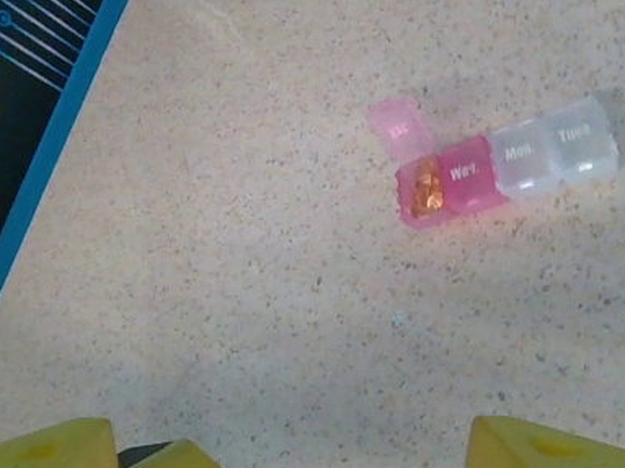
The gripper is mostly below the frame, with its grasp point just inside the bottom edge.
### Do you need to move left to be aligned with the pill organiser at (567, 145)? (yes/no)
no

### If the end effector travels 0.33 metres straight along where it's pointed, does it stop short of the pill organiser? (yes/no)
no

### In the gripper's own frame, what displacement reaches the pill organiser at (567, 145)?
right by 0.140 metres, then down by 0.038 metres, then forward by 0.233 metres

